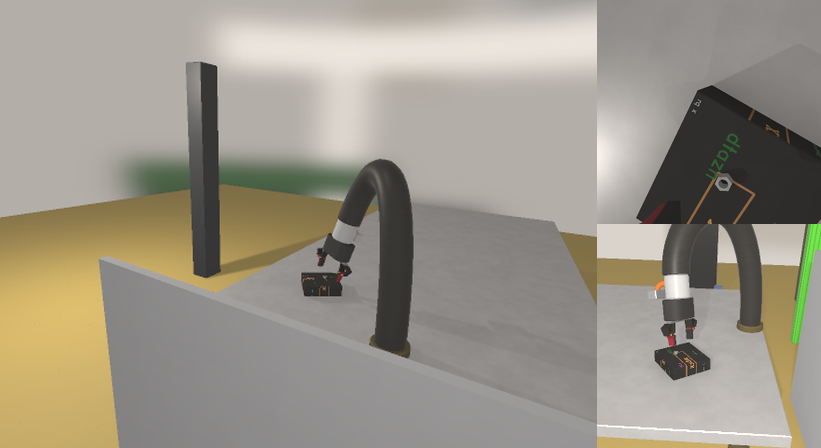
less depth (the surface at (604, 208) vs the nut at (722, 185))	the nut at (722, 185)
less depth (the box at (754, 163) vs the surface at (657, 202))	the box at (754, 163)
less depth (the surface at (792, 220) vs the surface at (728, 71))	the surface at (792, 220)
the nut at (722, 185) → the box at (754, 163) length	26 mm
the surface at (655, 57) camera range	171 mm
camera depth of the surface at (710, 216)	150 mm
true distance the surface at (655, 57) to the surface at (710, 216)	123 mm
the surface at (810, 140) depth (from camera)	149 mm
